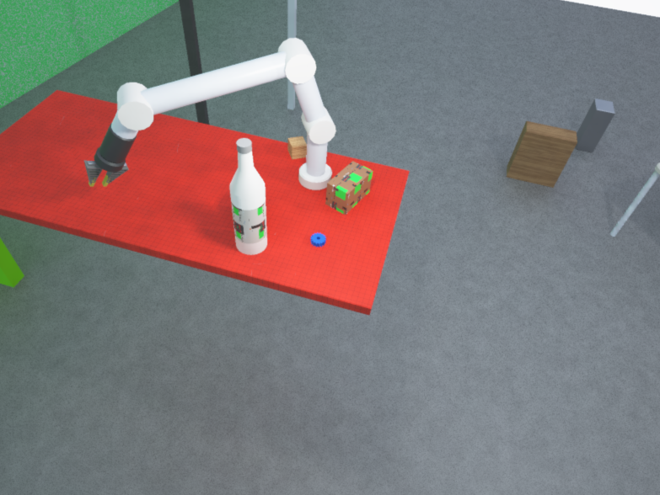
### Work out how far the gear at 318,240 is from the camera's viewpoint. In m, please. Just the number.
1.22

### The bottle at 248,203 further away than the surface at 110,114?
no

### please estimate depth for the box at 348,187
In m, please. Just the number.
1.26

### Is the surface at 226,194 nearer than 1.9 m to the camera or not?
yes

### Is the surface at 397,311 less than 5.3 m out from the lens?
yes

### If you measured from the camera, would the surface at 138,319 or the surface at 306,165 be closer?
surface at 306,165

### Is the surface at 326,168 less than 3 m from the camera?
yes

